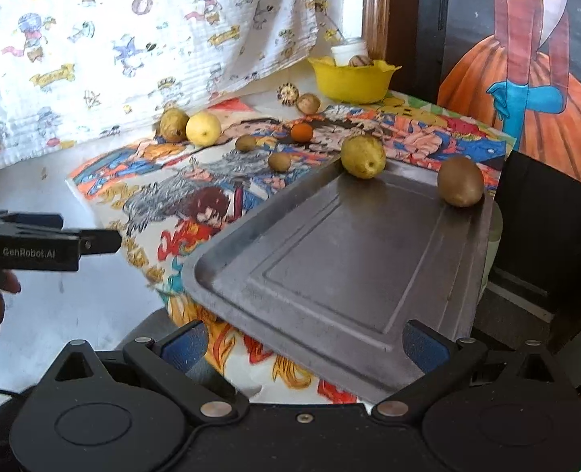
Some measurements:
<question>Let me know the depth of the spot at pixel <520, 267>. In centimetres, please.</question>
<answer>88.4 centimetres.</answer>
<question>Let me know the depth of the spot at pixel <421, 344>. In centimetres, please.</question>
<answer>9.9 centimetres.</answer>
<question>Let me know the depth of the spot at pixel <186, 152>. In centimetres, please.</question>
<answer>42.6 centimetres.</answer>
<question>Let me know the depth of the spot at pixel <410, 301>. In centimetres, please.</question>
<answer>20.1 centimetres.</answer>
